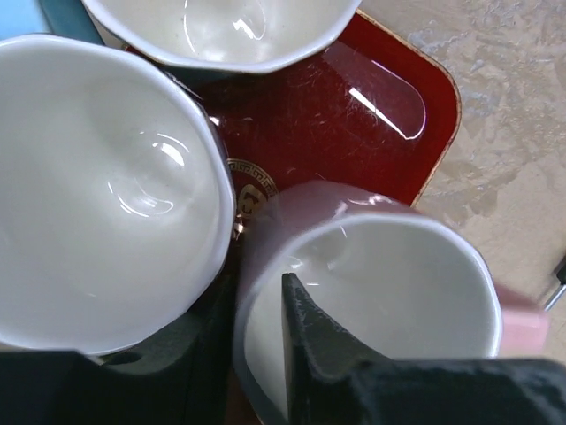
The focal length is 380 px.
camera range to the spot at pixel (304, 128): 21.1 centimetres
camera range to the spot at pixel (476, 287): 11.7 centimetres
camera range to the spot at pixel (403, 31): 21.1 centimetres
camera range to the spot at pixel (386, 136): 21.8 centimetres
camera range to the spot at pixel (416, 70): 20.3 centimetres
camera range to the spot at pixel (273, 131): 20.9 centimetres
